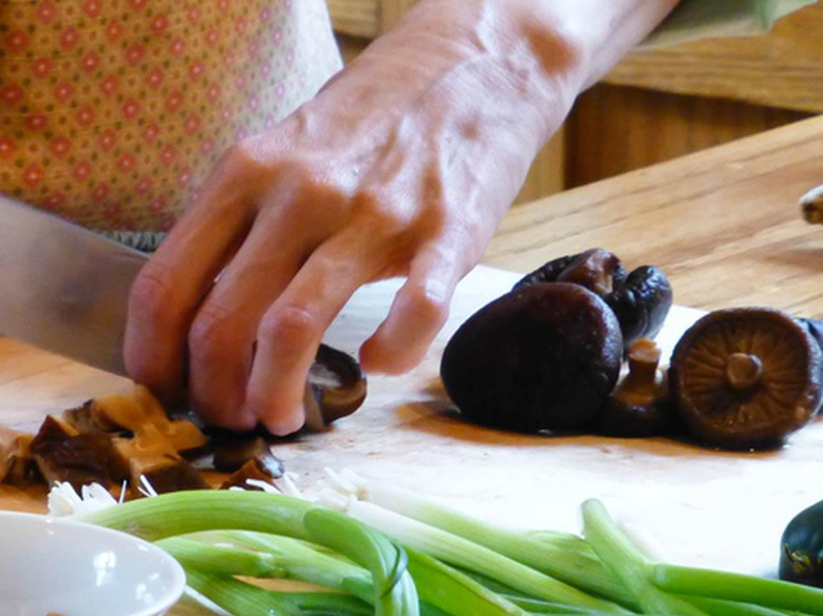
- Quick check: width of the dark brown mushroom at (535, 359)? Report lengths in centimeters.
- About 5.4 centimeters, judging by the image.
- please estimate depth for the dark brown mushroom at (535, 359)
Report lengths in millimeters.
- 972 millimeters, roughly.
